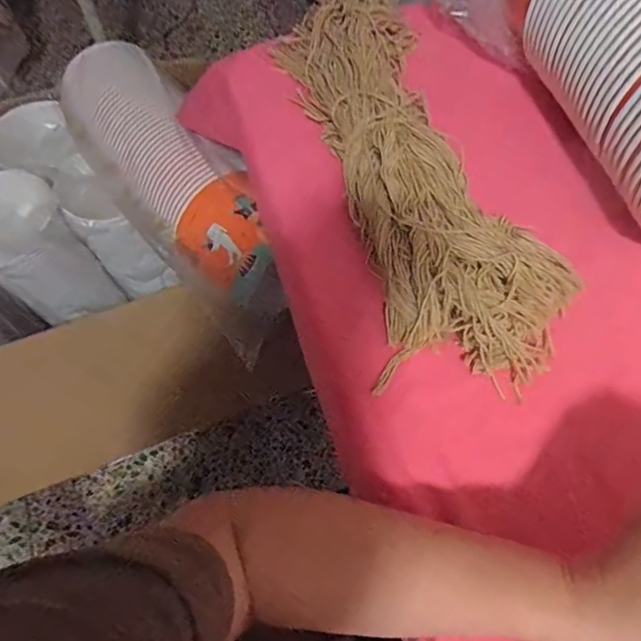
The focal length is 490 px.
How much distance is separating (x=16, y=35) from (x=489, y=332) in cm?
203.1

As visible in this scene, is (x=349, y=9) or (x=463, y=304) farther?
(x=349, y=9)

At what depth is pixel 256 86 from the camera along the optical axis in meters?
0.48

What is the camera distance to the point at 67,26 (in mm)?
1910

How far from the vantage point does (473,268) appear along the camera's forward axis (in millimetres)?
351

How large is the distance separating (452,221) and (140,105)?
0.64 metres

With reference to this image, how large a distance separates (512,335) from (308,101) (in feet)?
0.96

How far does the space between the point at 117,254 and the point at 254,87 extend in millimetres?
545

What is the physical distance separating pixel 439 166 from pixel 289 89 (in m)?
0.18

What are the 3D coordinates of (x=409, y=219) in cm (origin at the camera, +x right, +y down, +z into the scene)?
(7.0, -7.7, 38.0)

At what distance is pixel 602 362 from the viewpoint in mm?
358

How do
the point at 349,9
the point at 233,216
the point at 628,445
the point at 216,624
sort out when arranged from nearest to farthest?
the point at 216,624 < the point at 628,445 < the point at 349,9 < the point at 233,216

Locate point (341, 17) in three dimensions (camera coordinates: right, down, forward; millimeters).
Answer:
(21, -285, 480)

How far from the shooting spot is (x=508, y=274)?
35.1cm

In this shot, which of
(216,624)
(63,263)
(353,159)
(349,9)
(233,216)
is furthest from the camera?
(63,263)

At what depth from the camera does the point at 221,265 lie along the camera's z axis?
62.6cm

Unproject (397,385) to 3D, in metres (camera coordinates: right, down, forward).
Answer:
(0.056, 0.047, 0.348)

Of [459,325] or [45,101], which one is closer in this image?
[459,325]

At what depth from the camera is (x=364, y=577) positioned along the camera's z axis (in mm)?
272

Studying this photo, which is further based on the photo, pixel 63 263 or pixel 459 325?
pixel 63 263

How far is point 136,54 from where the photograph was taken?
0.78 m

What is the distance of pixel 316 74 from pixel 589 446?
394mm

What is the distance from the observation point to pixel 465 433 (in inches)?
13.00
